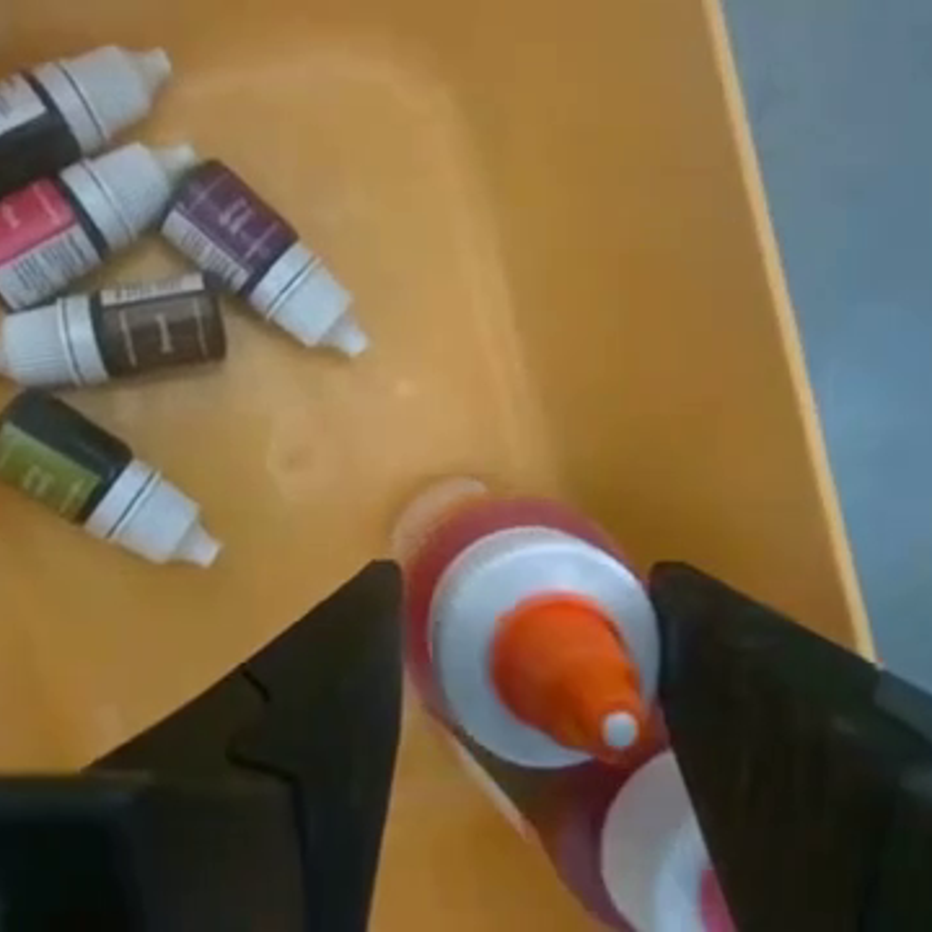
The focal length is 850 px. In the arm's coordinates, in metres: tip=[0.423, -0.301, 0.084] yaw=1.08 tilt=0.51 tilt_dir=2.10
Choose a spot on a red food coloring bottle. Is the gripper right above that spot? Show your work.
Red food coloring bottle: at (537, 635)
Going straight down, the gripper lands at: (514, 607)
Gap right in the picture ≈ -0.004 m
Gap up in the picture ≈ -0.001 m
Picture right, in the arm's axes = (cos(yaw), sin(yaw)) = (cos(1.08), sin(1.08)) = (0.471, 0.882)
Picture up, in the arm's axes = (-sin(yaw), cos(yaw)) = (-0.882, 0.471)
Move = gap right · picture right + gap up · picture up = -0.004 · (0.471, 0.882) + (-0.001) · (-0.882, 0.471) = (-0.001, -0.004) m
Goal = tip + move = (0.423, -0.301) + (-0.001, -0.004) = (0.422, -0.305) m
Distance to move = √((-0.001)² + (-0.004)²) = 0.004 m
Lined up (within 0.02 m)? 0.004 < 0.02, so yes
